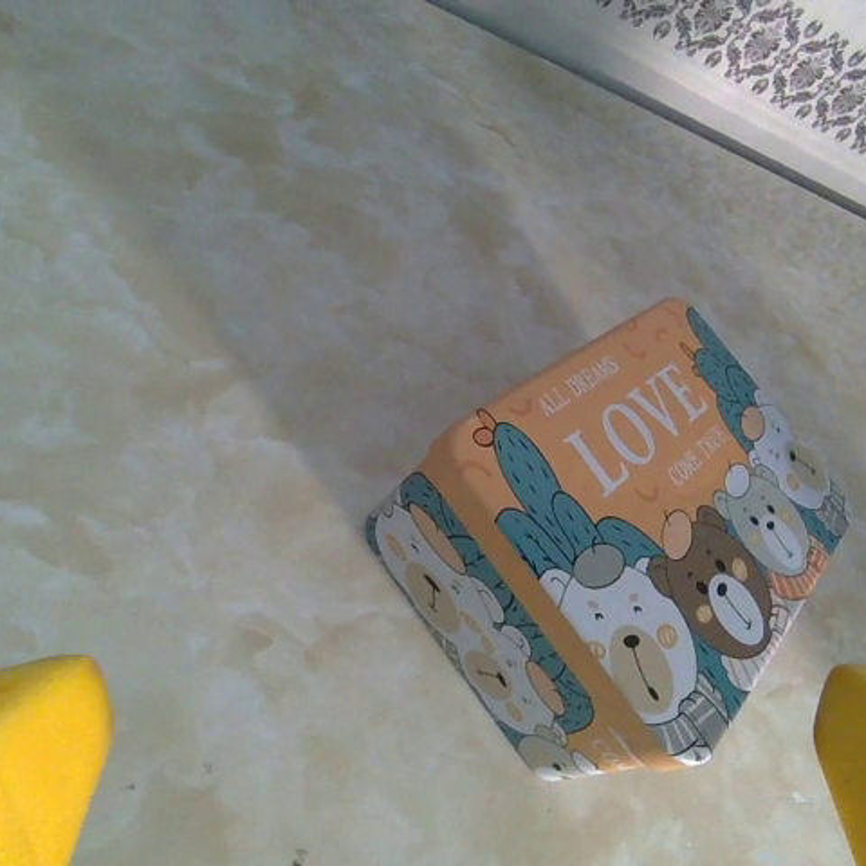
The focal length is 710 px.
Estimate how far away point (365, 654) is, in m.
0.25
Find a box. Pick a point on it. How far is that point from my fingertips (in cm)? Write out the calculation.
Where the fingertips would meet: pixel (463, 698), depth ≈ 9.4 cm
Box: pixel (610, 542), depth ≈ 23.4 cm
Ahead = object depth - fingertip depth = 23.4 - 9.4 = 14.0 cm
Right of the fingertips ≈ 5.0 cm
Down from the fingertips ≈ 0.0 cm
Distance = sqrt(ahead^2 + right^2 + down^2) = sqrt(14.0^2 + 5.0^2 + 0.0^2) = 14.9 cm
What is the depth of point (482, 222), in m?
0.40
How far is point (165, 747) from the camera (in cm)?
20.8
